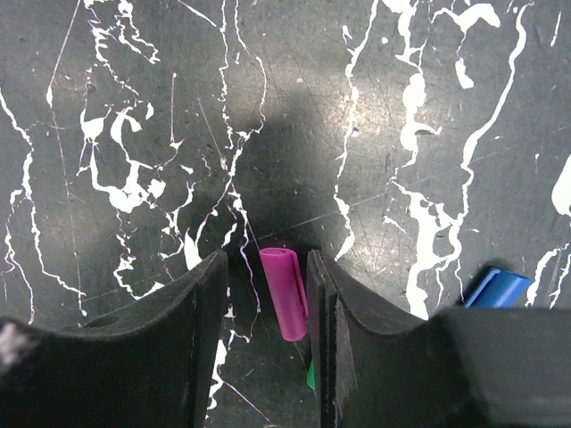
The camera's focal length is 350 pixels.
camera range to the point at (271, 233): 0.149 m
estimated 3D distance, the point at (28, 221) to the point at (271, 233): 0.104 m
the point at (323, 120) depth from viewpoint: 0.138 m
